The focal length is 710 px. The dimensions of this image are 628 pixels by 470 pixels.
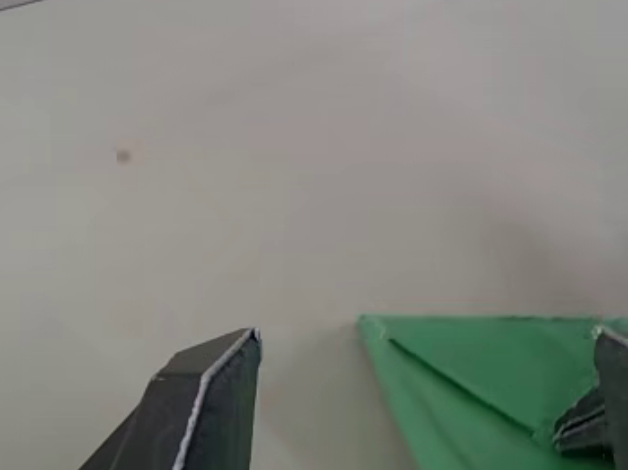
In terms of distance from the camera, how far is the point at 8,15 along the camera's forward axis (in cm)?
25.5

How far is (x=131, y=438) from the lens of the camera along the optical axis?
0.225 ft

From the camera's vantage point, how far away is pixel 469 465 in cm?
17.0

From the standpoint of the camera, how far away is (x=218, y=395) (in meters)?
0.076

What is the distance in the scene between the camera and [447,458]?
0.171m

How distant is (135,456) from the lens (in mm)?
66

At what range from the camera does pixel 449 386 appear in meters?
0.185

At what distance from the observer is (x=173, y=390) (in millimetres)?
75

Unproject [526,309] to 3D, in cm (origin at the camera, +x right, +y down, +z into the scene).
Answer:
(6.8, 2.4, 22.1)

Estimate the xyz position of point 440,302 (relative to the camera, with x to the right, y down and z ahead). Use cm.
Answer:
(3.8, 2.0, 21.1)

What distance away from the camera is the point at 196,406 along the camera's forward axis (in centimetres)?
7.2
